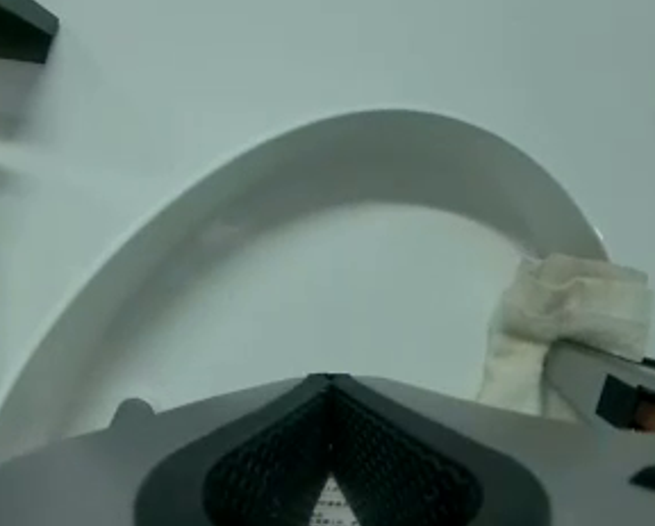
Query: Depth estimate for pixel (474,149), please. Tell me briefly.
Result: Pixel (474,149) is at a depth of 0.161 m.
Query: Depth estimate for pixel (524,203), please. Tell me briefly.
Result: Pixel (524,203) is at a depth of 0.183 m.
Query: Depth estimate for pixel (506,392), please. Tell me briefly.
Result: Pixel (506,392) is at a depth of 0.190 m.
